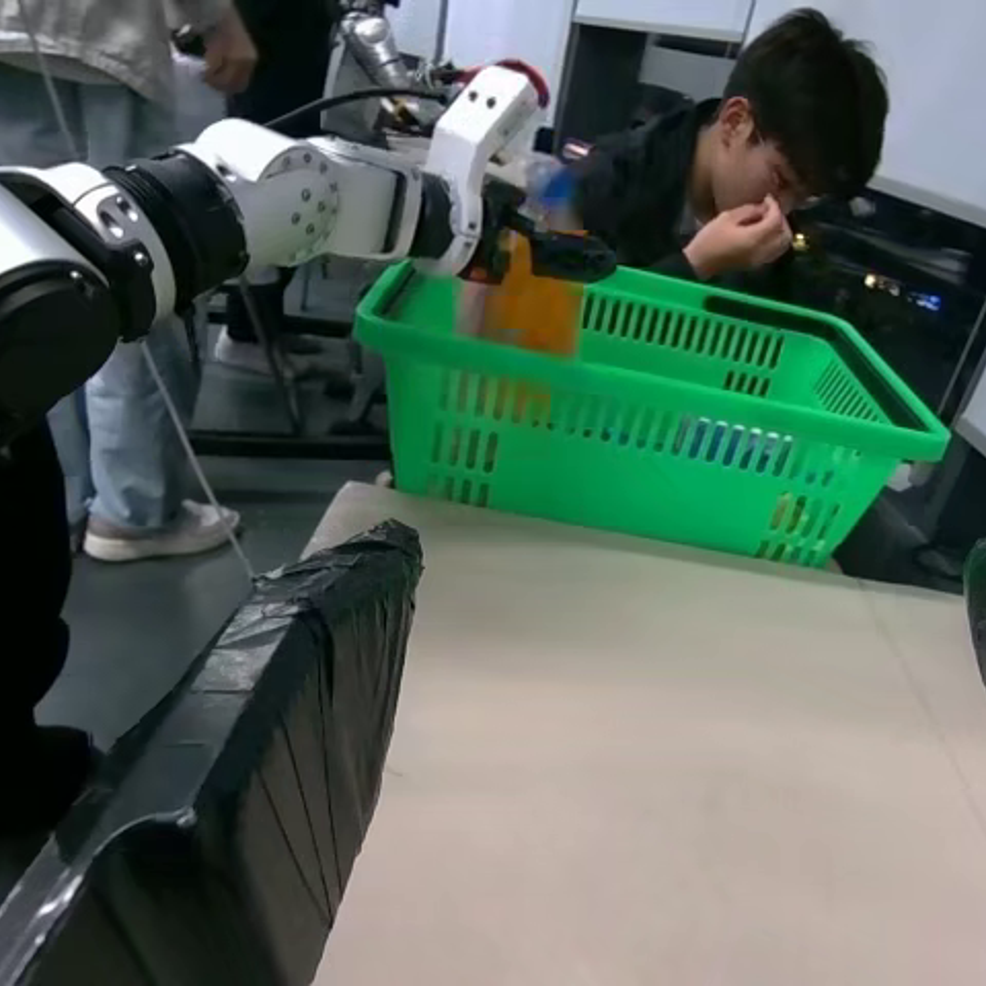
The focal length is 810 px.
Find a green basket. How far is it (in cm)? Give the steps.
Pixel: (637, 411)
Edges: (385, 356), (939, 458)
Size in the image = √((939 − 385)² + (458 − 356)²) = 563 px
True size ≈ 37.5 cm
Depth = focal length × true size / size in the image = 810 × 37.5 / 563 = 54.0 cm
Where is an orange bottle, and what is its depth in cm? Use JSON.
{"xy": [518, 309], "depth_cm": 55.6}
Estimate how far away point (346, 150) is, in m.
0.387
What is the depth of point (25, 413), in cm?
26.5
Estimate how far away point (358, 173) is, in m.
0.382
